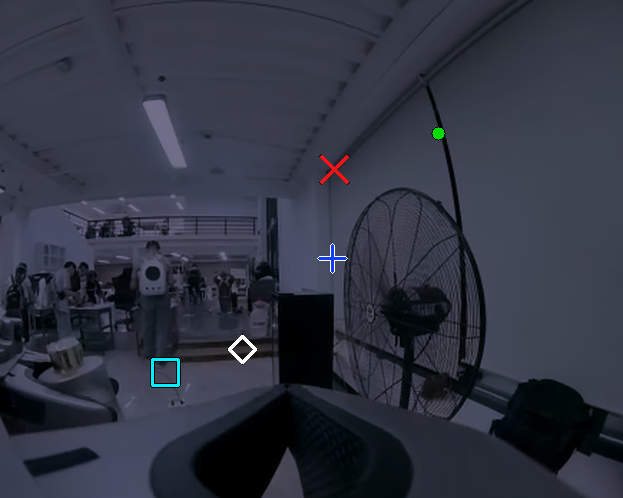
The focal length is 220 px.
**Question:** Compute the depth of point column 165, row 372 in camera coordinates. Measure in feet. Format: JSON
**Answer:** {"result_ft": 6.8}

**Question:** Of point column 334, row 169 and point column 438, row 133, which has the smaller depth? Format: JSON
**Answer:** {"result": "point column 438, row 133"}

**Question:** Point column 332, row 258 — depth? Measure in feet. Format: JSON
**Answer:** {"result_ft": 9.6}

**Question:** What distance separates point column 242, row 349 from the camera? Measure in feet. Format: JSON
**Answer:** {"result_ft": 9.8}

